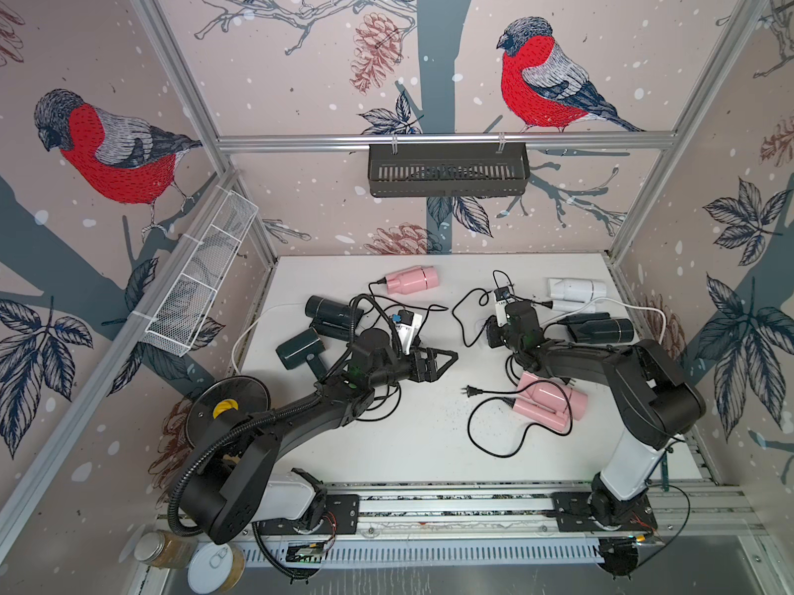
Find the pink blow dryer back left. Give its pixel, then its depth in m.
(408, 281), 1.088 m
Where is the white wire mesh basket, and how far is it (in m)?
(230, 218), 1.051 m
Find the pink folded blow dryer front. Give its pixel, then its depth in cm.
(550, 404), 86.2 cm
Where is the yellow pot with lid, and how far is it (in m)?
(221, 405), 0.755 m
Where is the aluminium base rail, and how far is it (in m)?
(433, 509), 0.762 m
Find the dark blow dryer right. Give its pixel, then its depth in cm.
(605, 329), 96.8 cm
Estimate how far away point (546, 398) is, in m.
0.860
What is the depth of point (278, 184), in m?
1.063
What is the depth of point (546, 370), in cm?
70.2
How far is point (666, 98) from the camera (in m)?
0.885
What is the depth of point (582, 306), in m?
1.056
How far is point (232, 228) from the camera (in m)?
1.060
